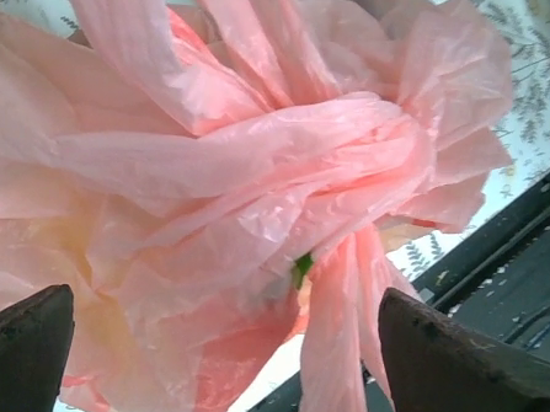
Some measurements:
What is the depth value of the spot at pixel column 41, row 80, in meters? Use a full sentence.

The distance from the camera to the spot at pixel column 41, row 80 is 0.152 m.

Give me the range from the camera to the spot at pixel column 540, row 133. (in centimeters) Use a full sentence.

The distance between the lens and the spot at pixel column 540, row 133 is 41.4 cm.

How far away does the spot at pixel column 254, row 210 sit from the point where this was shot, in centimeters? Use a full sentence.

The distance between the lens and the spot at pixel column 254, row 210 is 13.7 cm.

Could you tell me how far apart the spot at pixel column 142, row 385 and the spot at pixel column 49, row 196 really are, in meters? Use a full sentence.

Going straight from the spot at pixel column 142, row 385 to the spot at pixel column 49, row 196 covers 0.066 m.

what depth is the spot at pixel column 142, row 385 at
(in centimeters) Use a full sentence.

The estimated depth of the spot at pixel column 142, row 385 from the camera is 16.2 cm.

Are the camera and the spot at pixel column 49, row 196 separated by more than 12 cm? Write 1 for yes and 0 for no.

1

